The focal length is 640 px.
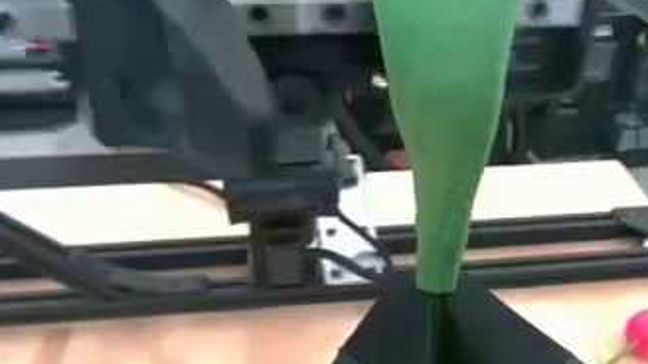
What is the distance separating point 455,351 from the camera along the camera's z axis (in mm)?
85

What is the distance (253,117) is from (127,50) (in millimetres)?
65

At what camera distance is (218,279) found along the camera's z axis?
54.7cm

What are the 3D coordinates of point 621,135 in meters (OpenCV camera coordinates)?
(1.033, -0.162, 2.140)

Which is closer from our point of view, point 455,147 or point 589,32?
point 455,147

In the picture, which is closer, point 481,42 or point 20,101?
point 481,42

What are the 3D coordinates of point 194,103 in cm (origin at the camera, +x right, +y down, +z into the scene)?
(-2.2, -1.3, 11.1)

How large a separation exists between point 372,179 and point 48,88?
0.522 m

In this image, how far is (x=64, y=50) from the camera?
0.162 metres

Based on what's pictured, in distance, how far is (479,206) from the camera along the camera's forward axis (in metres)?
0.639

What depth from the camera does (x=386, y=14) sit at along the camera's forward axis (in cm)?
8.9

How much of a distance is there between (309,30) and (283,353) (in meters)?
0.381

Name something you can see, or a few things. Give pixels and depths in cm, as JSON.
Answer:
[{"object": "green leaf", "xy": [453, 48], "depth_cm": 8.8}]

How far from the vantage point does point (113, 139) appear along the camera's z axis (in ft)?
0.513

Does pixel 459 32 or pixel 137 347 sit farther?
pixel 137 347

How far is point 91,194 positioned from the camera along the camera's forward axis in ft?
2.195

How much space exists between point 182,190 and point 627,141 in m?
1.919

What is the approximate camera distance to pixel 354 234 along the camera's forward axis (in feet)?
1.846
